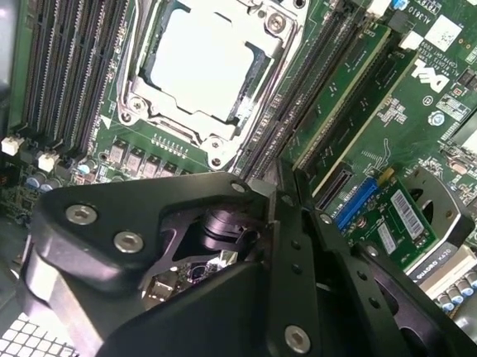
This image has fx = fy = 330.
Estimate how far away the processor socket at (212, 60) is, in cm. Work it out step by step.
Physical size: about 6.7 cm
Edges: (147, 27), (272, 91)
Apparent size = sqrt((272 - 147)^2 + (91 - 27)^2) = 140 px
Depth = focal length * physical size / apparent size = 330 * 6.7 / 140 = 15.8 cm
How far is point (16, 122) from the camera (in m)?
0.186
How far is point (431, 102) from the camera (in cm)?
17.1
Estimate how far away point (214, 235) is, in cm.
11.4
